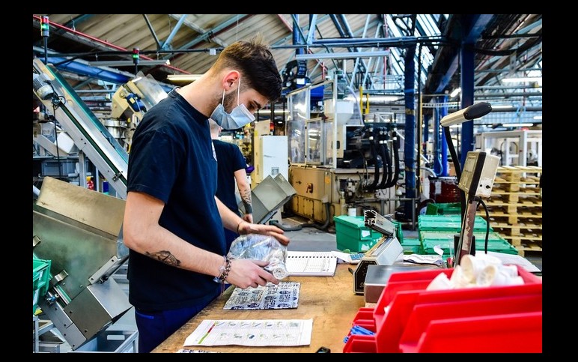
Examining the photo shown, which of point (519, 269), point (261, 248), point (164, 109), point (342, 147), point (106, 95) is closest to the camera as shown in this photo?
point (519, 269)

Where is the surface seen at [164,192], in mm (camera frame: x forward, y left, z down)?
(1275, 377, 34)

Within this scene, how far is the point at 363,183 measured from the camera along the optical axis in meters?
6.96

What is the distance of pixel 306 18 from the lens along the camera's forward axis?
9947 millimetres

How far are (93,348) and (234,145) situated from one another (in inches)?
70.1

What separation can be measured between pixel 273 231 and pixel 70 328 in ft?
4.59

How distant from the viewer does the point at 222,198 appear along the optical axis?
332 cm

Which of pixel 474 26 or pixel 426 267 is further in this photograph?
pixel 474 26

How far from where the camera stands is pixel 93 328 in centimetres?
233

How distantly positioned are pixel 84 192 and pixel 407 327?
2077 millimetres

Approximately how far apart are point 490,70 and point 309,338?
35.1ft

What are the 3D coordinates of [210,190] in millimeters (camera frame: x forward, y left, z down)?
(1537, 288, 36)

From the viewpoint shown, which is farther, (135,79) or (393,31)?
(393,31)

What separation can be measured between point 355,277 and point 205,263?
661 millimetres

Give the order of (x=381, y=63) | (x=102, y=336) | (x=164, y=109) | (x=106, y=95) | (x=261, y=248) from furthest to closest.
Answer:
(x=381, y=63), (x=106, y=95), (x=102, y=336), (x=261, y=248), (x=164, y=109)

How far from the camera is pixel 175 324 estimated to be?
58.6 inches

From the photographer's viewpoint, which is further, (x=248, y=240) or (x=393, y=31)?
(x=393, y=31)

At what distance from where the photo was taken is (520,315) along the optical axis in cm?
80

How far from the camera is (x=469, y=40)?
6175 mm

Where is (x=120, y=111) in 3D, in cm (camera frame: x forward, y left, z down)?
(419, 167, -69)

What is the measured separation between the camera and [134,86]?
13.8ft

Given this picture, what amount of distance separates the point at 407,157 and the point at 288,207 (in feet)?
9.47

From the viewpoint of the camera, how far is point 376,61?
1656cm
